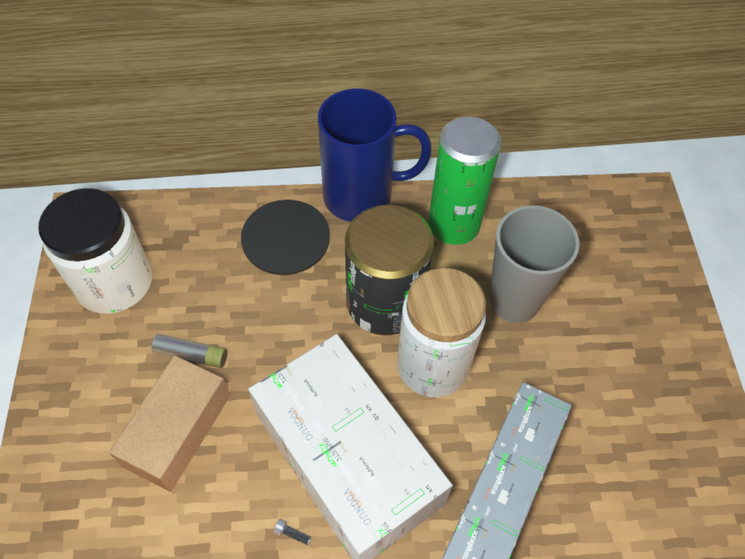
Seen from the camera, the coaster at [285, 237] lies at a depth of 73.3 cm.
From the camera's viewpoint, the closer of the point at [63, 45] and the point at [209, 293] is the point at [209, 293].
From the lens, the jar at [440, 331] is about 54.8 cm away.
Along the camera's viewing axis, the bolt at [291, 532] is 58.1 cm out.
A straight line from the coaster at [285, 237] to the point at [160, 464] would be 25.7 cm long.
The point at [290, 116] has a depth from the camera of 166.6 cm.
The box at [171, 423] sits 59.3 cm from the camera.
